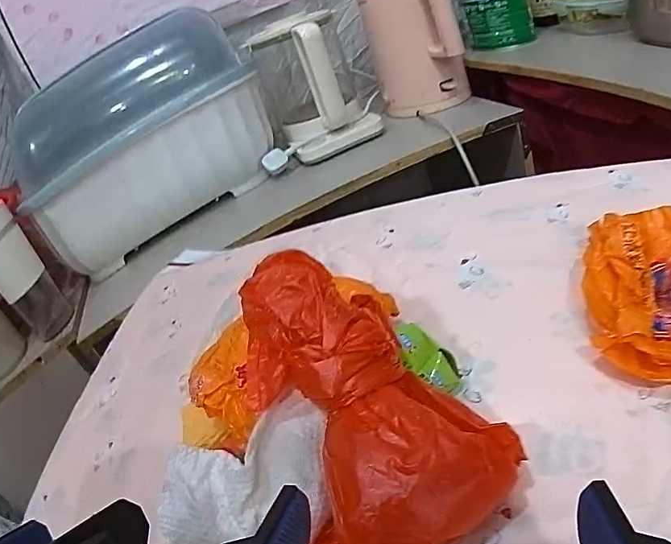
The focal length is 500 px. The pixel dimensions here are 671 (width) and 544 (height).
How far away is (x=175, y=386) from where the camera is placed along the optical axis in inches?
15.18

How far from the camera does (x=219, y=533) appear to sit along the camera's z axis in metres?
0.214

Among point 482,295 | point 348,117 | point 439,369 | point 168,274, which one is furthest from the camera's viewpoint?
point 348,117

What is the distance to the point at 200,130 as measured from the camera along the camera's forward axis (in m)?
0.668

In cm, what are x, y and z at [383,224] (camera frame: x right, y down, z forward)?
(4.2, -4.4, 45.3)

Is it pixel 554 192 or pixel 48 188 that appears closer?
pixel 554 192

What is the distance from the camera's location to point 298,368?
8.37 inches

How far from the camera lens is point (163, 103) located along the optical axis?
2.156ft

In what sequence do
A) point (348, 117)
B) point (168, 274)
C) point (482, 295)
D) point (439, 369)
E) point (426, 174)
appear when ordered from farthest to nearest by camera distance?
point (348, 117) → point (426, 174) → point (168, 274) → point (482, 295) → point (439, 369)

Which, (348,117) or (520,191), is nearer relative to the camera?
(520,191)

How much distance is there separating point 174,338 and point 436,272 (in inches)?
9.76

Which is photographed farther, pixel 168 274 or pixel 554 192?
pixel 168 274

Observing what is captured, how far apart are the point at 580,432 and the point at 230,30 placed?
2.831ft

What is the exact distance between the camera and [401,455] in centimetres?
18.1

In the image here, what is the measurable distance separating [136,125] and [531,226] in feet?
1.736

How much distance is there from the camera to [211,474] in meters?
0.235

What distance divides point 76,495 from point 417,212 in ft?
1.243

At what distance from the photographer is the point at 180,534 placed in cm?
22.0

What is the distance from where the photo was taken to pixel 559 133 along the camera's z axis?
74.8cm

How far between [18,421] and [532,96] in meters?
0.915

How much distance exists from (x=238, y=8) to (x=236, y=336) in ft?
2.409

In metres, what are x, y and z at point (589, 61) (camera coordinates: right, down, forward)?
(0.335, -0.318, 0.603)

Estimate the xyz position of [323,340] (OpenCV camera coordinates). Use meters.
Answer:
(-0.005, 0.029, 0.211)
